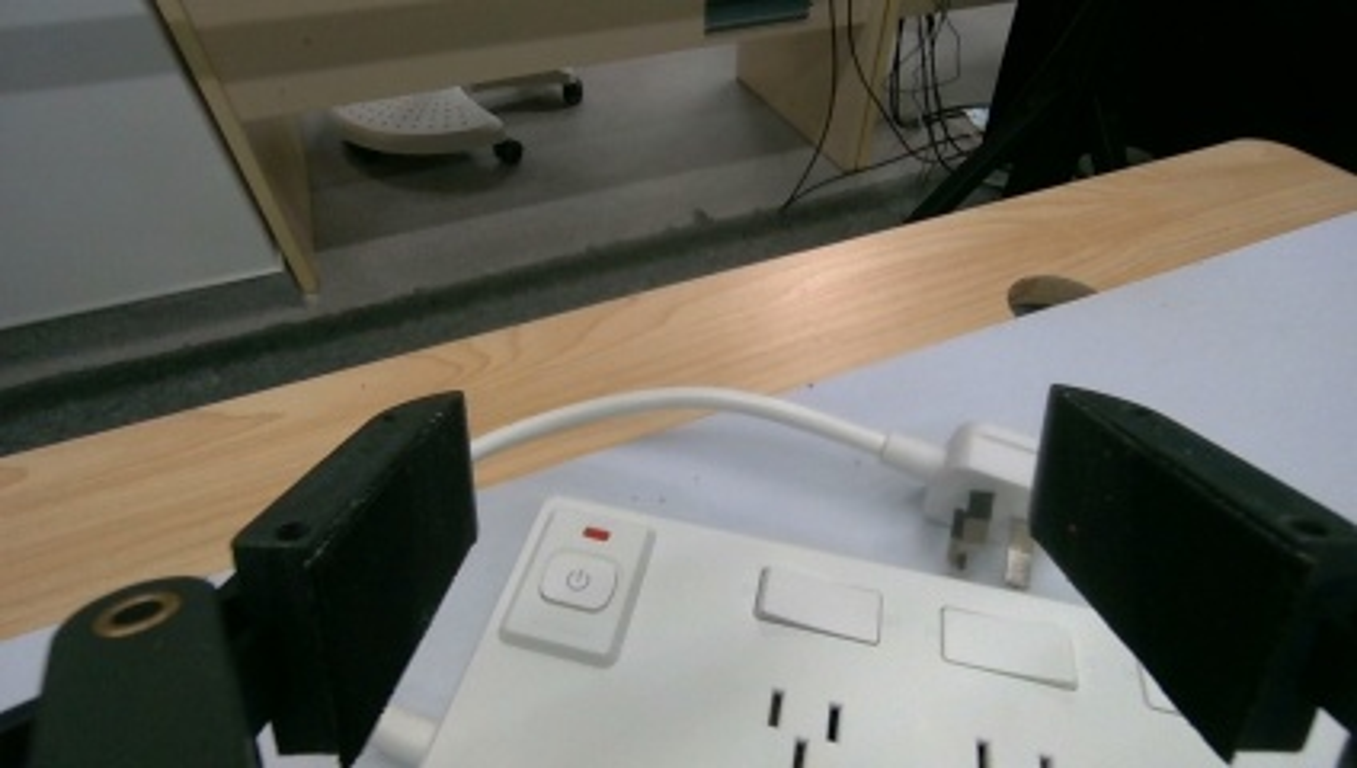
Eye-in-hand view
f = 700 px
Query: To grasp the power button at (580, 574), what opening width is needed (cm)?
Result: around 1.7 centimeters
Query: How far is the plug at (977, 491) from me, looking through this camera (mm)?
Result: around 192 millimeters
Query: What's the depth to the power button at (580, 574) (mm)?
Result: around 173 millimeters
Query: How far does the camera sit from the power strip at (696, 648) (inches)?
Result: around 6.4 inches
